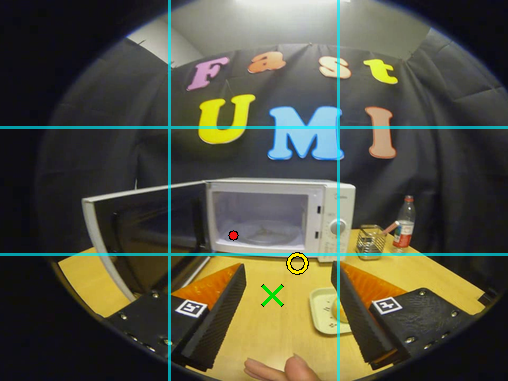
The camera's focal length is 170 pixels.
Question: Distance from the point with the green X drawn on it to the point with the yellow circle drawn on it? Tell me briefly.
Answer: It's about 153 mm.

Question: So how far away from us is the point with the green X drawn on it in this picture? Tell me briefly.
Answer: Approximately 289 mm.

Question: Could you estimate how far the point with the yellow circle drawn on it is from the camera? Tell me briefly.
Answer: Around 415 mm.

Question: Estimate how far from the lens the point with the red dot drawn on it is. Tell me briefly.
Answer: Approximately 511 mm.

